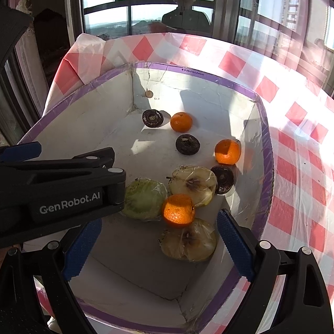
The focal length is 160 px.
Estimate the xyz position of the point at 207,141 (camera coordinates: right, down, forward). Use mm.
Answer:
(77, -48, 299)

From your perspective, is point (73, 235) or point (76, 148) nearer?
point (73, 235)

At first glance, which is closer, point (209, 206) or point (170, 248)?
point (170, 248)

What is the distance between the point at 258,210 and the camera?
0.359 ft

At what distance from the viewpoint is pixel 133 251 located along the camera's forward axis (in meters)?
0.18

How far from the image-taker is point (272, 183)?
0.366 ft

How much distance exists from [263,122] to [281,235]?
7.00 inches

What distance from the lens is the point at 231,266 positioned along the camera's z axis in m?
0.09

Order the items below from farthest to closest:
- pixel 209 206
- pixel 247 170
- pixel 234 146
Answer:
pixel 234 146 → pixel 209 206 → pixel 247 170

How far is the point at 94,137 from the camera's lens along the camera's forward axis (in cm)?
26.8

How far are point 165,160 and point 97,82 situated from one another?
173 mm

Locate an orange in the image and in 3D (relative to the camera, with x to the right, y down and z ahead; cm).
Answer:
(179, 210), at (1.3, 4.5, 16.4)

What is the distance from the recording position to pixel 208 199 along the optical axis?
192mm

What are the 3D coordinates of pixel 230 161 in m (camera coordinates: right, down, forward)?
(0.103, -0.009, 0.246)

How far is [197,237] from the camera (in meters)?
0.17

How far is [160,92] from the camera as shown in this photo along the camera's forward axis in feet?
0.98

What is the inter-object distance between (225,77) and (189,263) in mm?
417

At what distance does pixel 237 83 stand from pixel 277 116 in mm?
232
